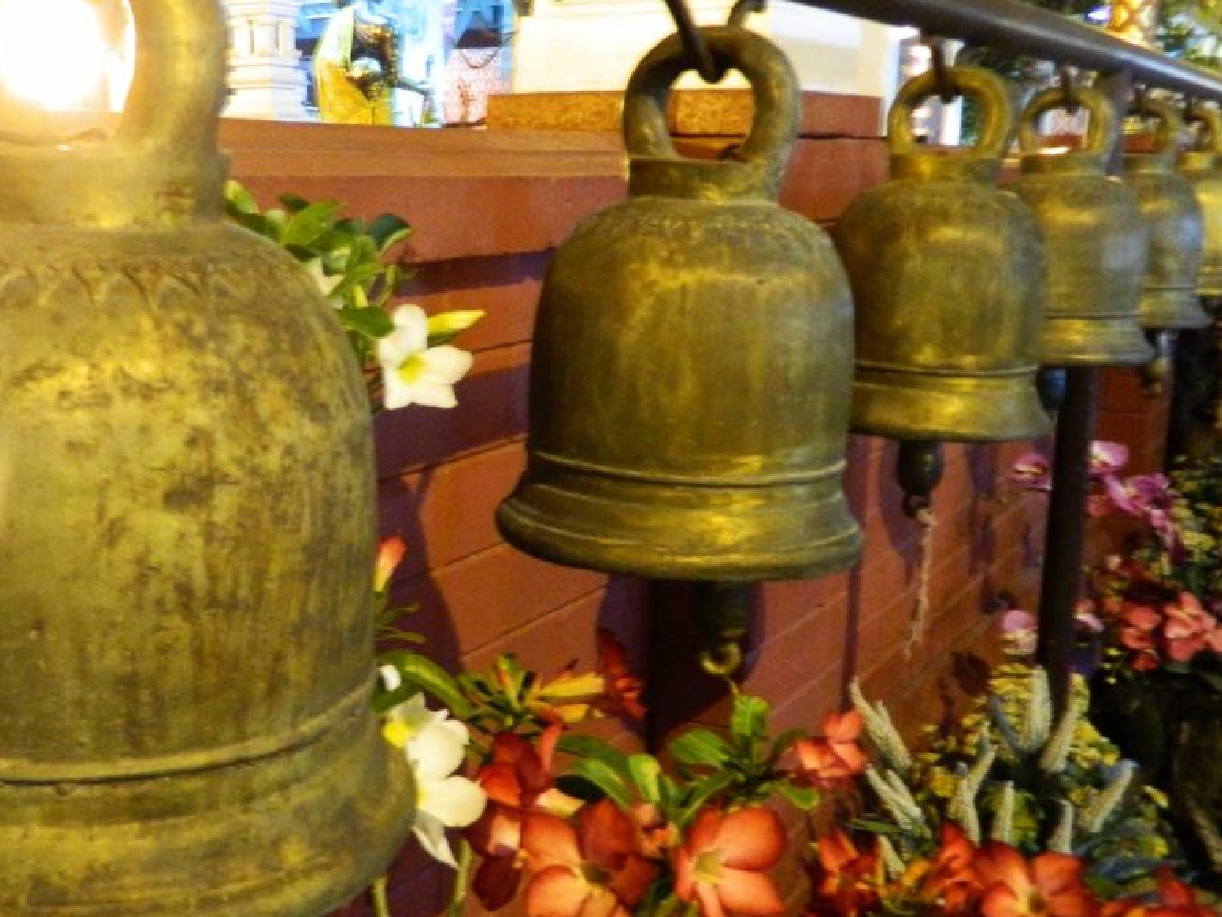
Work out how far the vertical black post at [1065, 531] is from the camera's viewpoint.
Options: 125.4 cm | 203.2 cm
=> 203.2 cm
i need the depth for point [737, 246]
Options: 94.1 cm | 46.3 cm
=> 94.1 cm
So how far away from us is point [939, 170] in this picture?
Options: 52.8 cm | 79.1 cm | 118.5 cm
=> 118.5 cm
the camera and point [214, 618] less than 30 cm apart?
Options: No | Yes
=> No
What is the depth value of point [1170, 613]?
Options: 260.6 cm | 410.0 cm
=> 260.6 cm
